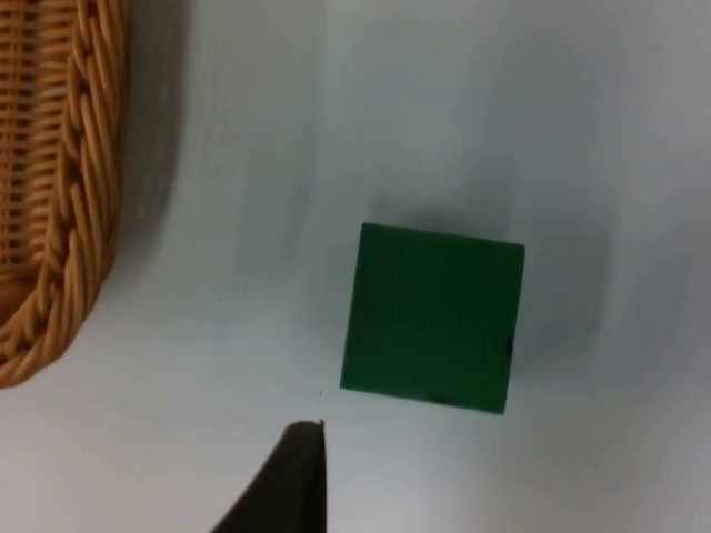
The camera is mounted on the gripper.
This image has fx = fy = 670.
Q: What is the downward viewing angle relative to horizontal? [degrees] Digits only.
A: 84
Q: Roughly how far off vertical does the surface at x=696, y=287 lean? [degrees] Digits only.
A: 90
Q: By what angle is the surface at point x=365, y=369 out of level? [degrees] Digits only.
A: 8
